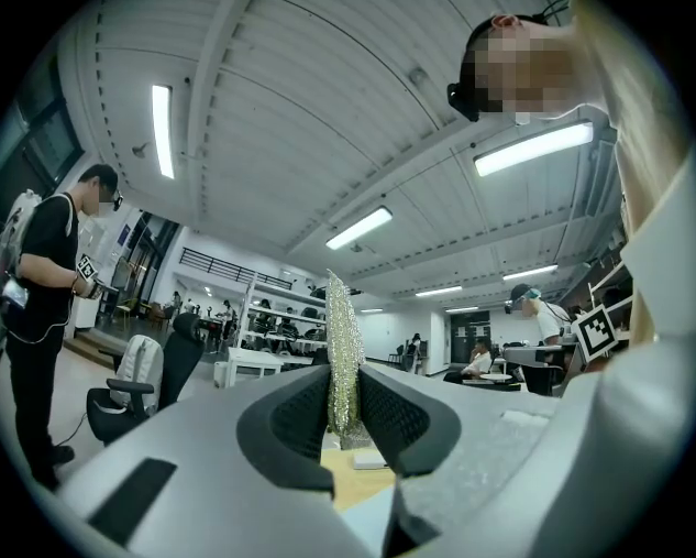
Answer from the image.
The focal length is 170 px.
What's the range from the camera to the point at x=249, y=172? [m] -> 1.83 metres, roughly.
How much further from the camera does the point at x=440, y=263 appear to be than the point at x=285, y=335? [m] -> Around 0.66 metres deeper.
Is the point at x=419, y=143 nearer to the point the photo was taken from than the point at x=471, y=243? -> Yes.
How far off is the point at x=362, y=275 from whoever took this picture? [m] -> Estimated at 4.55 metres.
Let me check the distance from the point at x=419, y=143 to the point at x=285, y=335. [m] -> Best guess: 3.45 metres.
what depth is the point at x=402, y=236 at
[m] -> The camera is 2.87 metres from the point at x=402, y=236.
